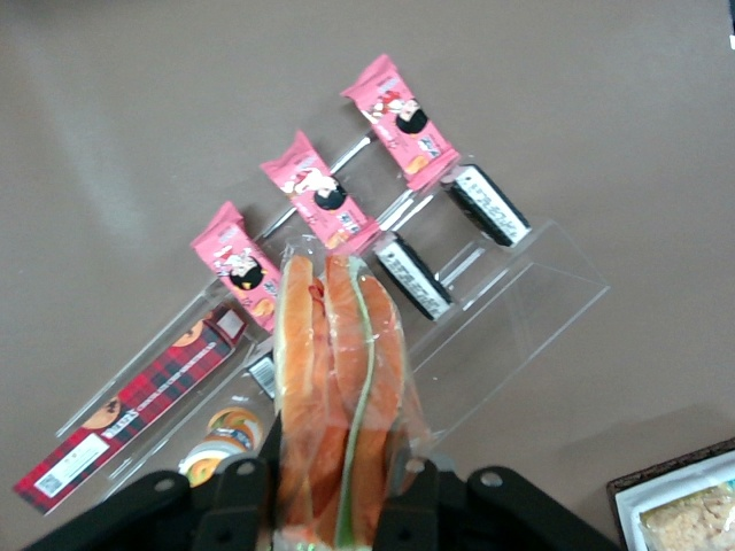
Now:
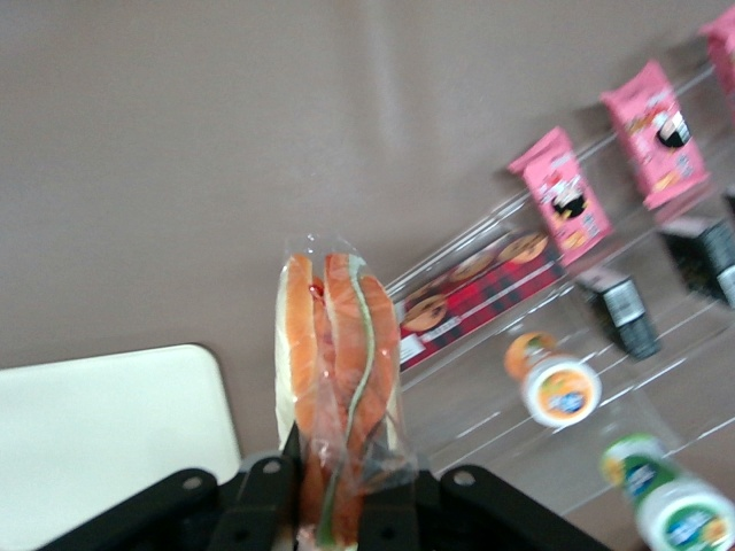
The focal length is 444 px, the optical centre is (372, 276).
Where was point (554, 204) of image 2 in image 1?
[232, 277]
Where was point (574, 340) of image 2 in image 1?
hidden
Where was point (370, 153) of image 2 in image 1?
[75, 244]
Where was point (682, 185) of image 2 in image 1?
[353, 240]
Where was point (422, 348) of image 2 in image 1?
[107, 445]
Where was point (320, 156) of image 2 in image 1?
[25, 254]
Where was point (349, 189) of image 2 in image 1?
[62, 282]
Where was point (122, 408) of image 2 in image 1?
out of view
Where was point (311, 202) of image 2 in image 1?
[26, 300]
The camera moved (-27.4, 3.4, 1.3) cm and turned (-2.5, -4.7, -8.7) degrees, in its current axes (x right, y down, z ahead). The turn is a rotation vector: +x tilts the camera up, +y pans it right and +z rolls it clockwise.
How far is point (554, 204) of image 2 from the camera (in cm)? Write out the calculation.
Same point in image 1: (232, 277)
Lens distortion: small
With the camera's turn undone = (232, 277) rotated by (2.5, 4.7, 8.7) degrees = (274, 240)
Parallax in x = 274 - 554 = -280 px
Pixels from centre = 274 - 372 = -98 px
Depth = (focal length * move right - pixels from centre * move ahead) / parallax = (444 * (-27.4) - (-98) * 1.3) / (-280) = (-12165.6 - (-127.4)) / (-280) = -12038.2 / (-280) = 43.0 cm
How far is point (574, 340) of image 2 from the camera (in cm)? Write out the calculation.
Same point in image 1: hidden, so can't triangulate
Depth by eye ~ 49.9 cm
